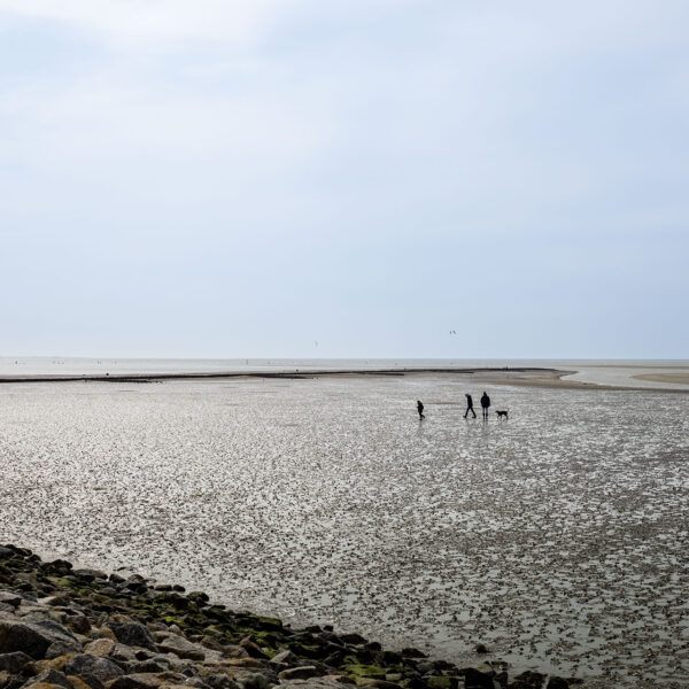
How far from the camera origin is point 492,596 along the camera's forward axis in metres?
14.0

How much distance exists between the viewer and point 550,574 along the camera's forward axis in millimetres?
15281

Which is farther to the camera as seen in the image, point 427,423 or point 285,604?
point 427,423

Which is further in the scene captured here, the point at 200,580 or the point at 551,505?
the point at 551,505

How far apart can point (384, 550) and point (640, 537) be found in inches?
262

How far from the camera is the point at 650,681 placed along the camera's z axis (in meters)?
10.3

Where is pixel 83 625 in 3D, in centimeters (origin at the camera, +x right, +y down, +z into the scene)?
(-392, 421, 1058)

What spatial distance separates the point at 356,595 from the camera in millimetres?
14297

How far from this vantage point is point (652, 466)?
96.0 ft

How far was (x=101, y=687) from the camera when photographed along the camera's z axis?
7980mm

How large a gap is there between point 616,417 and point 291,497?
114ft

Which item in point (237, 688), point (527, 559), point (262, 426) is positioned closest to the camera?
point (237, 688)

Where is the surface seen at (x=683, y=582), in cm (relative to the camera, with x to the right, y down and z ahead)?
(703, 494, 1462)

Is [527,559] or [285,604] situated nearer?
[285,604]

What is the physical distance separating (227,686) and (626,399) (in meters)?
69.6

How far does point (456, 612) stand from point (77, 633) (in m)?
6.72

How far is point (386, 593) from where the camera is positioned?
14.4 meters

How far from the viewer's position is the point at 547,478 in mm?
26906

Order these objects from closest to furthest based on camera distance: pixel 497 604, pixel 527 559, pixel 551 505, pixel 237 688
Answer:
pixel 237 688 → pixel 497 604 → pixel 527 559 → pixel 551 505

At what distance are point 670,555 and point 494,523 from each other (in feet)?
15.9

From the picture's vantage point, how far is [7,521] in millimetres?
20688

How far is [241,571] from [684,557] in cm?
1023

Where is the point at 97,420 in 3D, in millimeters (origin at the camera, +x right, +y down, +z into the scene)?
(-18026, 5562, 51406)
